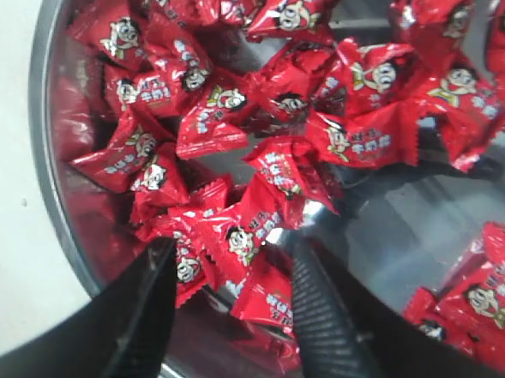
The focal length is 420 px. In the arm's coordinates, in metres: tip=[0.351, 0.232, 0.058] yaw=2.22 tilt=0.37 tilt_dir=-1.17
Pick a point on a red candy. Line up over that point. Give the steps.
Red candy: pixel (111, 167)
Going straight down, the gripper lands at: (280, 203)
Gap right in the image: about -0.069 m
Gap up in the image: about 0.011 m
Image right, in the arm's axes = (cos(yaw), sin(yaw)) = (cos(2.22), sin(2.22)) = (-0.605, 0.797)
Image up, in the arm's axes = (-sin(yaw), cos(yaw)) = (-0.797, -0.605)
Move = gap right * image right + gap up * image up = -0.069 * (-0.605, 0.797) + 0.011 * (-0.797, -0.605) = (0.033, -0.062) m
Target = tip + move = (0.351, 0.232) + (0.033, -0.062) = (0.384, 0.170) m
Distance to move = sqrt(0.033^2 + (-0.062)^2) = 0.070 m
Lined up before the move (within 0.02 m)? 0.070 >= 0.02, so no
